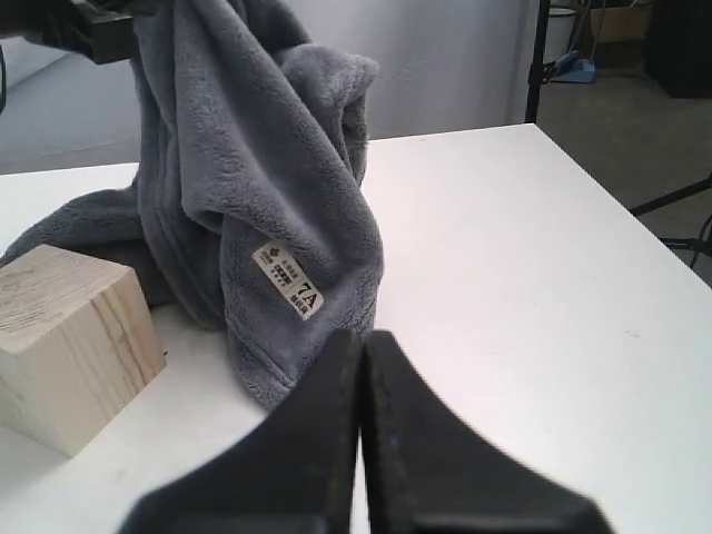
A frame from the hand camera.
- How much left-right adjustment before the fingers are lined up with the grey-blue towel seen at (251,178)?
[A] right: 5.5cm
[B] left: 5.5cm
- [B] left: 5.5cm
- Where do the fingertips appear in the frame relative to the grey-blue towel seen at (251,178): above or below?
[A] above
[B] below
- [B] below
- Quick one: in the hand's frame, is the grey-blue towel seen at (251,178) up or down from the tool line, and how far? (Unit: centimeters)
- up: 0.4cm
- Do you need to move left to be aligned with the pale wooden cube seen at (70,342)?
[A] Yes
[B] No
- [A] Yes
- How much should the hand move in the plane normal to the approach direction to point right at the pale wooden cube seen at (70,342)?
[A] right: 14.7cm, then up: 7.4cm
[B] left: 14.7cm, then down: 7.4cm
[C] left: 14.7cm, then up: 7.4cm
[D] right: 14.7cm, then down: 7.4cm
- [B] left: 14.7cm, then down: 7.4cm
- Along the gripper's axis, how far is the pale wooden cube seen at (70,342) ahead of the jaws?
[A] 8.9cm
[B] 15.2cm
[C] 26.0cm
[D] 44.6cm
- [B] 15.2cm
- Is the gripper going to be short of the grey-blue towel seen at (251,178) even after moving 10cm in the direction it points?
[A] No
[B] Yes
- [B] Yes
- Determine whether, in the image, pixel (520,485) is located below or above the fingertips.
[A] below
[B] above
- [A] below
